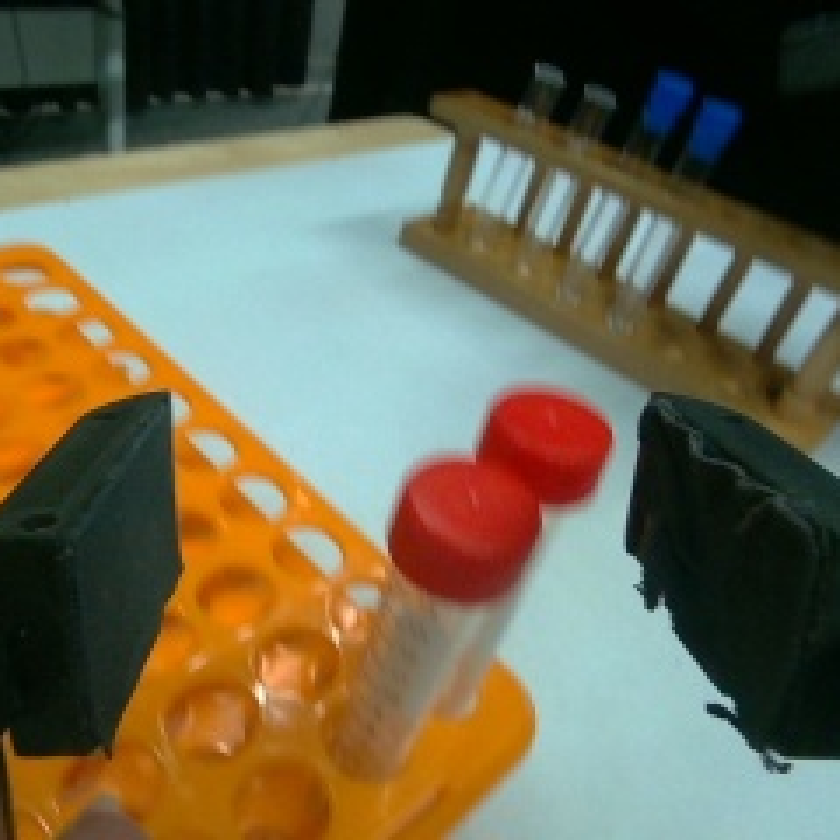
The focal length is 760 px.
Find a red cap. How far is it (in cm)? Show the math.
Pixel: (467, 519)
Edges: (400, 509), (530, 552)
Apparent size = sqrt((530 - 400)^2 + (552 - 509)^2) = 137 px
Physical size: about 1.9 cm
Distance = focal length * physical size / apparent size = 760 * 1.9 / 137 = 10.5 cm
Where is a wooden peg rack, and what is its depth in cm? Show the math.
Pixel: (677, 355)
Edges: (611, 362), (689, 182)
Apparent size = sqrt((689 - 611)^2 + (362 - 182)^2) = 196 px
Physical size: about 8.8 cm
Distance = focal length * physical size / apparent size = 760 * 8.8 / 196 = 34.1 cm
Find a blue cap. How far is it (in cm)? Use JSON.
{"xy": [719, 117], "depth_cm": 32.3}
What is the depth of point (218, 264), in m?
0.40
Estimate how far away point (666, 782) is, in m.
0.21
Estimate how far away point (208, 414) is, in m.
0.22
